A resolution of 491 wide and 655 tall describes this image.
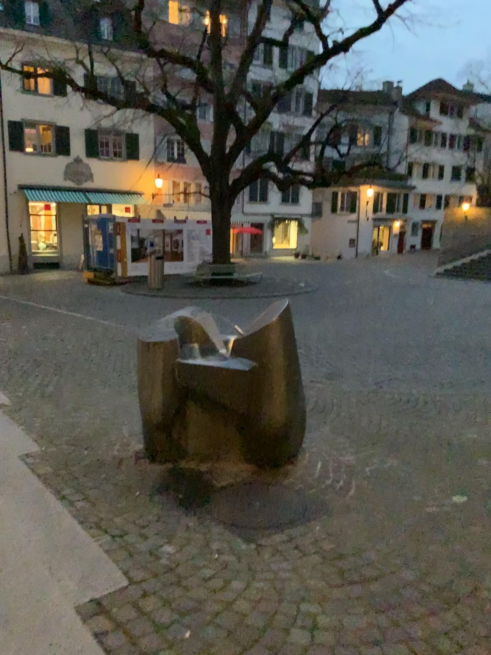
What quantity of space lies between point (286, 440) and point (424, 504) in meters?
0.95

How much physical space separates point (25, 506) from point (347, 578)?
1.71 meters

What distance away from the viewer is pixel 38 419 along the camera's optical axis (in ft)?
14.8

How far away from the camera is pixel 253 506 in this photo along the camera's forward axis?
3266 millimetres

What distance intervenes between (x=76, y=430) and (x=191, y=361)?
1359mm

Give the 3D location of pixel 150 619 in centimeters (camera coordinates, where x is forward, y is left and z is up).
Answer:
(209, 36, -115)

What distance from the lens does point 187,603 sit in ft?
7.23

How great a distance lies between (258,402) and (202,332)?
809mm

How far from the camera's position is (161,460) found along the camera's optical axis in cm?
386

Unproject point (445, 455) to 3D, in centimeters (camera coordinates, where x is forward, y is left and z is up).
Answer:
(422, -156, -105)

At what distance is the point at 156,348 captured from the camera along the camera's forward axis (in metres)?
3.80

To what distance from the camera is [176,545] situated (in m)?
2.70

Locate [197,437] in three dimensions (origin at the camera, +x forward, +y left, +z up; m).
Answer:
(3.85, 0.34, -0.83)

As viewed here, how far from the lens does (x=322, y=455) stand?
4.19 meters

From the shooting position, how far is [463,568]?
8.57ft

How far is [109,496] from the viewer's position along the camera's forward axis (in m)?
3.22

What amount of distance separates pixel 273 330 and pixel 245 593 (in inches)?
70.5

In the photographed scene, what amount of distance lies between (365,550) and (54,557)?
4.93 ft
